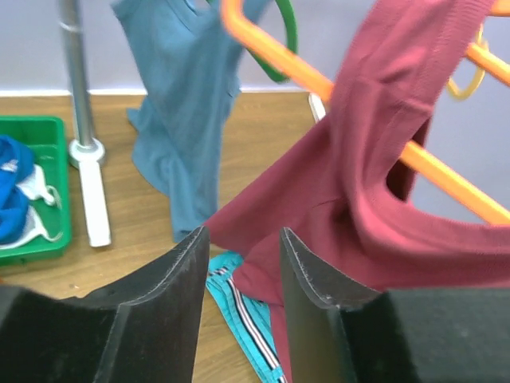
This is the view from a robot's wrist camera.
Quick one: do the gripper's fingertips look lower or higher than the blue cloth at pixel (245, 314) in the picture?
higher
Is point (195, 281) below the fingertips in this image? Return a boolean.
true
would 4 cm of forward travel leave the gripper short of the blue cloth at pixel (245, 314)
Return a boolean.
true
